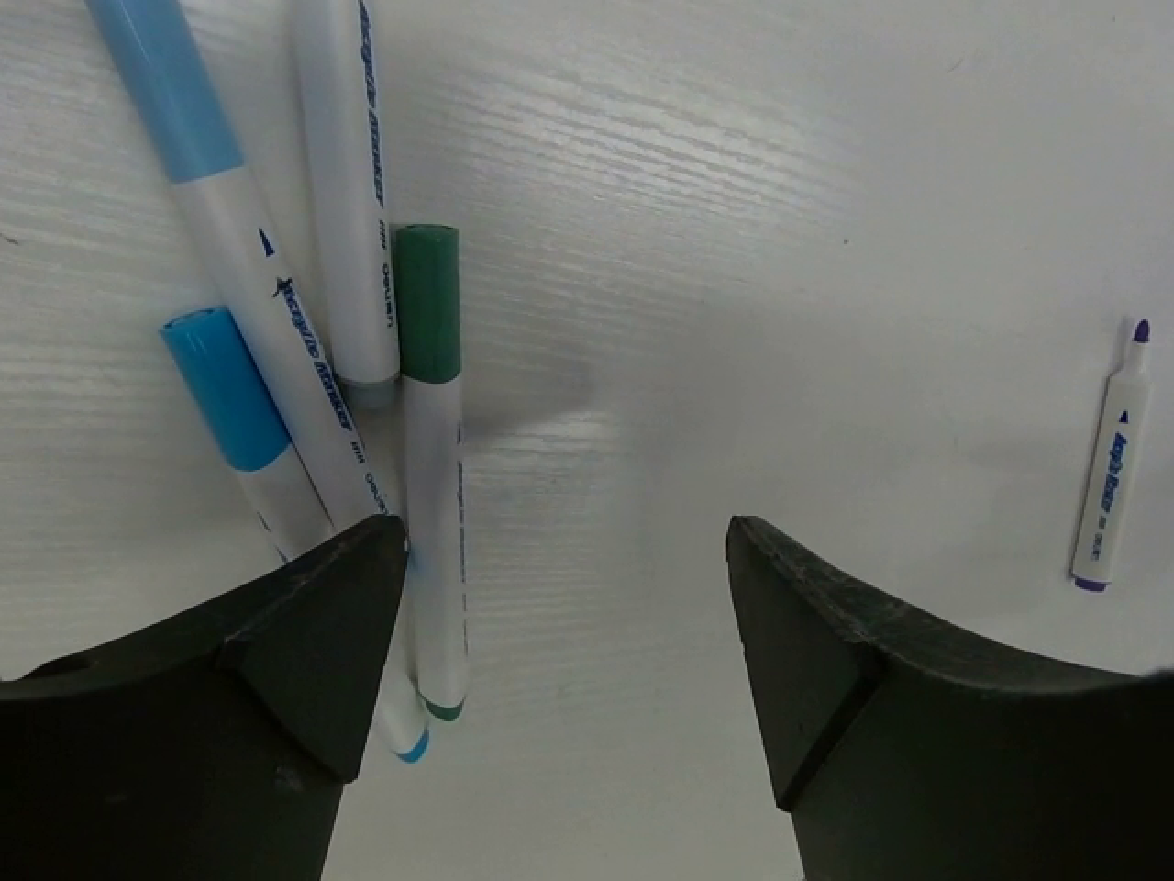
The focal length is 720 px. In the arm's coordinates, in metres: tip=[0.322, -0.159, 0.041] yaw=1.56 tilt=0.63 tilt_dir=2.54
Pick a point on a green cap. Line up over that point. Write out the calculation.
Green cap: pixel (431, 303)
Going straight down, the gripper lands at: (524, 478)
Offset right in the picture ≈ -0.019 m
Offset up in the picture ≈ 0.045 m
Picture right, in the arm's axes = (cos(yaw), sin(yaw)) = (cos(1.56), sin(1.56)) = (0.011, 1.000)
Picture up, in the arm's axes = (-sin(yaw), cos(yaw)) = (-1.000, 0.011)
Move = offset right × picture right + offset up × picture up = -0.019 × (0.011, 1.000) + 0.045 × (-1.000, 0.011) = (-0.045, -0.019) m
Goal = tip + move = (0.322, -0.159) + (-0.045, -0.019) = (0.277, -0.178) m
Length of the move = √((-0.045)² + (-0.019)²) = 0.049 m
Lined up to begin with (within 0.02 m)? 0.049 ≥ 0.02, so no
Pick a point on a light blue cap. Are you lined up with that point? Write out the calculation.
Light blue cap: pixel (162, 83)
Going straight down, the gripper lands at: (524, 478)
Offset right in the picture ≈ -0.059 m
Offset up in the picture ≈ 0.083 m
Picture right, in the arm's axes = (cos(yaw), sin(yaw)) = (cos(1.56), sin(1.56)) = (0.011, 1.000)
Picture up, in the arm's axes = (-sin(yaw), cos(yaw)) = (-1.000, 0.011)
Move = offset right × picture right + offset up × picture up = -0.059 × (0.011, 1.000) + 0.083 × (-1.000, 0.011) = (-0.084, -0.058) m
Goal = tip + move = (0.322, -0.159) + (-0.084, -0.058) = (0.238, -0.217) m
Length of the move = √((-0.084)² + (-0.058)²) = 0.102 m
Lined up (within 0.02 m)? 0.102 ≥ 0.02, so no
